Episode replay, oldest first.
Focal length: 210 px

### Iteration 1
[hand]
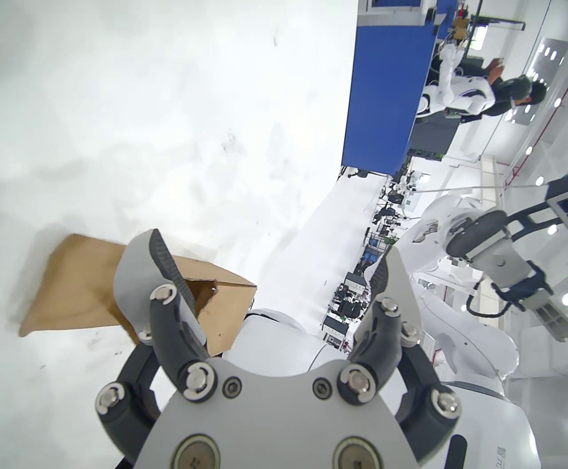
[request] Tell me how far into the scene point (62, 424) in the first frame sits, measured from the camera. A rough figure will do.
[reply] It's about 177 millimetres away.
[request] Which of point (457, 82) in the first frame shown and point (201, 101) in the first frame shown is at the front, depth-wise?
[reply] The closer one is point (201, 101) in the first frame shown.

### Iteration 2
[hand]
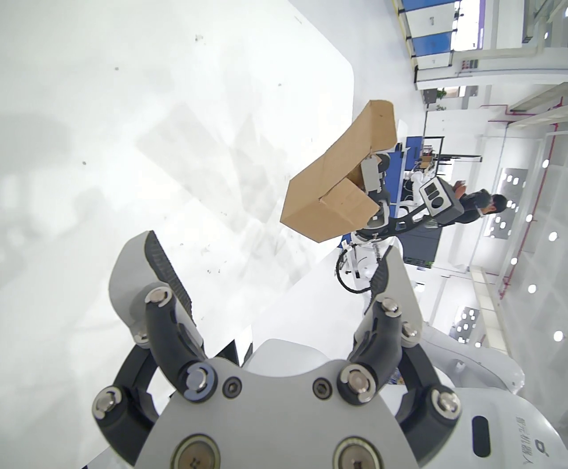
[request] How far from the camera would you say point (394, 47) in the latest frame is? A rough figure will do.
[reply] Somewhere near 3527 millimetres.
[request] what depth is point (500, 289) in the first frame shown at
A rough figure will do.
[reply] Close to 219 millimetres.
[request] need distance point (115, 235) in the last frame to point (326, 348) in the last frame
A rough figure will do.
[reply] I get 4004 millimetres.
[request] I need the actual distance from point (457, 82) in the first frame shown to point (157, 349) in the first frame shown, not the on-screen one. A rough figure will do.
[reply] The distance is about 2664 millimetres.
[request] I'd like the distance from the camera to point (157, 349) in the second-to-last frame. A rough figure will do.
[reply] Point (157, 349) in the second-to-last frame sits about 65 millimetres away.
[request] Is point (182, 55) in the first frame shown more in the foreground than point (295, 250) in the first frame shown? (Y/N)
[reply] Y.
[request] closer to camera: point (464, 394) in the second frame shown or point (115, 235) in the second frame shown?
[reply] Closer: point (115, 235) in the second frame shown
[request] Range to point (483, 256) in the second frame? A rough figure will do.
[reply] It's roughly 5368 millimetres from the lens.
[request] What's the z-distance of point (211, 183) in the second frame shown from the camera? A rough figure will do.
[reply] It's roughly 298 millimetres from the lens.
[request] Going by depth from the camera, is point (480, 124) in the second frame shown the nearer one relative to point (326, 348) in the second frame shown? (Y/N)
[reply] N.
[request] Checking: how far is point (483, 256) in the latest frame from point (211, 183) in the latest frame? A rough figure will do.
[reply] About 7605 millimetres, straight-line.
